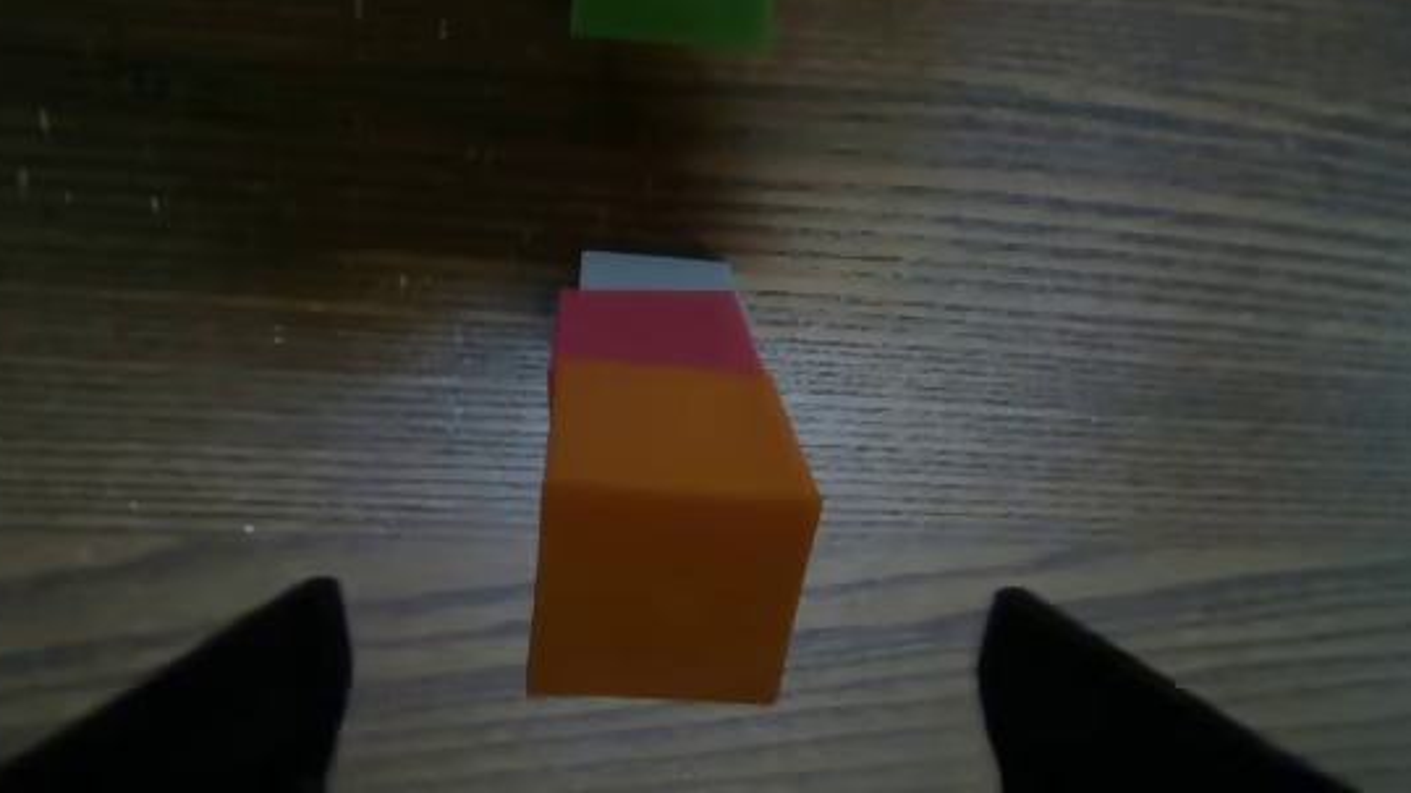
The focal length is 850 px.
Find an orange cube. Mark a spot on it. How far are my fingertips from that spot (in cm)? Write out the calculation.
Where the fingertips would meet: at (656, 638), depth ≈ 9.6 cm
Orange cube: at (681, 506), depth ≈ 8.1 cm
Ahead = object depth - fingertip depth = 8.1 - 9.6 = -1.5 cm
Right of the fingertips ≈ 0.2 cm
Down from the fingertips ≈ -1.8 cm
Straight-line distance = √(ahead² + right² + down²) = √((-1.5)² + 0.2² + (-1.8)²) = 2.4 cm
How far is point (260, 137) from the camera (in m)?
0.139
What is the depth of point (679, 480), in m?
0.083
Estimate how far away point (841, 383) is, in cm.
16.2
